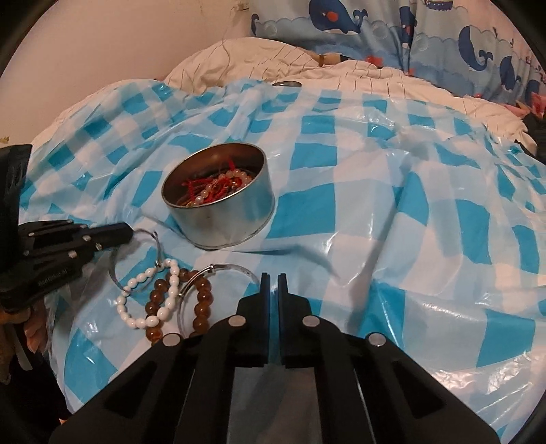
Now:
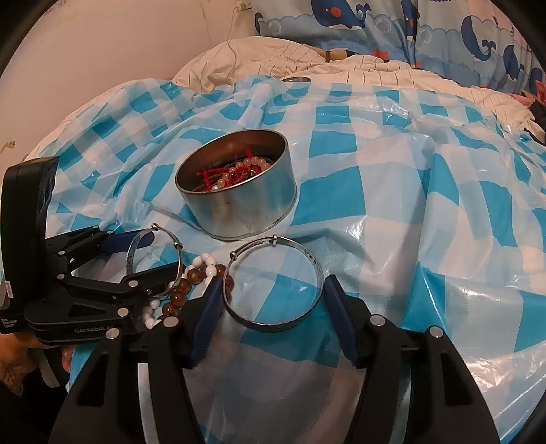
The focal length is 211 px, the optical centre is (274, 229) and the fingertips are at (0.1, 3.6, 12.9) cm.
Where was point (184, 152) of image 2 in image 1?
[171, 159]
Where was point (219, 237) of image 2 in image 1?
[200, 246]
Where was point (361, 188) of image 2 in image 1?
[334, 206]
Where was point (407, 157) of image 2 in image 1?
[384, 174]
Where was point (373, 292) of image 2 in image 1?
[337, 304]
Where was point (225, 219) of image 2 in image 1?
[206, 230]
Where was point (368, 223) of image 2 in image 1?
[337, 240]
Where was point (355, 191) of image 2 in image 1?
[329, 208]
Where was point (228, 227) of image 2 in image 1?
[208, 238]
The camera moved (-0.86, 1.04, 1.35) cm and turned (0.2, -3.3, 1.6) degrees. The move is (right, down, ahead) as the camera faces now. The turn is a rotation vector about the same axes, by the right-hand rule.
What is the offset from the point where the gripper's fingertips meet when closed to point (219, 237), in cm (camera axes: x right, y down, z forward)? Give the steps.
Match in image 1: (200, 246)
Lens distortion: small
With the camera's turn undone = (200, 246) rotated by (-0.2, 3.3, -1.6) degrees = (214, 248)
Disparity in y = 248 - 237 = 11 px
Pixels from centre = 248 - 229 = 19 px
Depth = (focal length * move down - pixels from centre * move ahead) / disparity = (211 * 1.04 - 19 * 1.35) / 11 = (219.44 - 25.65) / 11 = 193.79 / 11 = 17.6 cm
Right of the camera = (x - centre x) * depth / focal length = (219 - 274) * 17.6 / 211 = -4.6 cm
Down from the camera = (y - centre y) * depth / focal length = (237 - 229) * 17.6 / 211 = 0.7 cm
Offset = (right, down, depth) - fingertips = (-4.6, 0.7, 17.6) - (0.1, 3.6, 12.9) = (-4.7, -2.9, 4.7) cm
Between the fingers? no
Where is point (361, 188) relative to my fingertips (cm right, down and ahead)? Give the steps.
Match in image 1: (334, 206)
Lens distortion: too large to triangulate
Estimated depth ≈ 14.7 cm
Right of the camera ≈ 6.6 cm
Down from the camera ≈ -3.1 cm
Offset = (right, down, depth) - fingertips = (6.6, -3.1, 14.7) - (0.1, 3.6, 12.9) = (6.5, -6.7, 1.8) cm
Between the fingers? no
